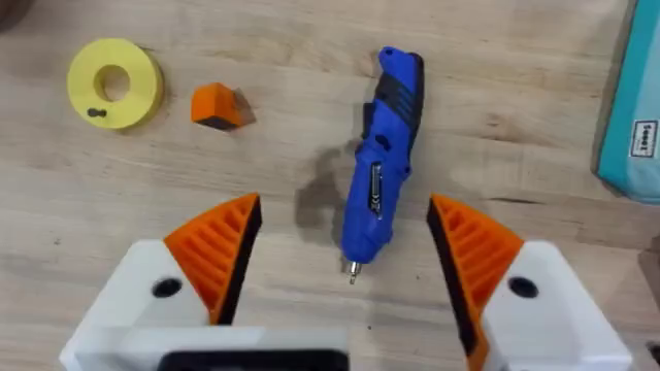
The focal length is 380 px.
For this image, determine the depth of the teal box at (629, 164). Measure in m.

0.351 metres or so.

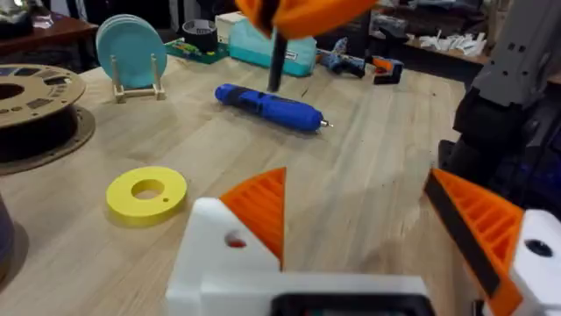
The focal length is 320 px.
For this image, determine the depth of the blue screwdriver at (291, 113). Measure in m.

0.539 metres or so.

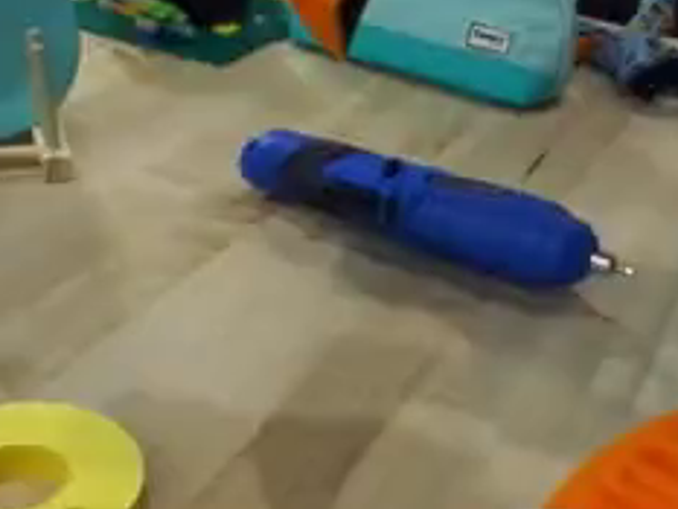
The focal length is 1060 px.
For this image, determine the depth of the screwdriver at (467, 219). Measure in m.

0.544 metres or so.

